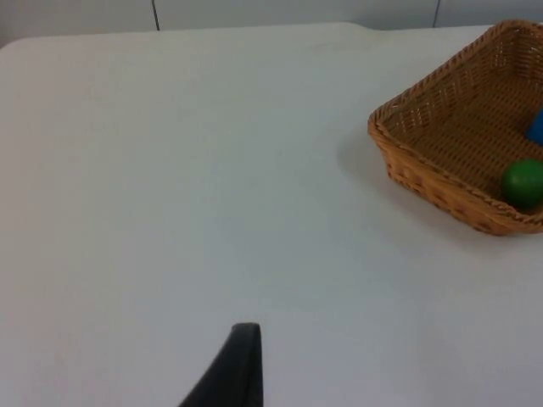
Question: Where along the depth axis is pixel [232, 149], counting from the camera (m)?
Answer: 0.57 m

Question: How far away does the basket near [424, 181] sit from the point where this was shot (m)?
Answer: 0.49 m

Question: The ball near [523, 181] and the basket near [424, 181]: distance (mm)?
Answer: 86 mm

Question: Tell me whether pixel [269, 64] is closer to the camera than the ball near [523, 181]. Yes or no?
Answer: no

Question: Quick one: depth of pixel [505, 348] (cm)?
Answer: 42 cm

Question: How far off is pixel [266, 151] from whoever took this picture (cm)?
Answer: 57 cm

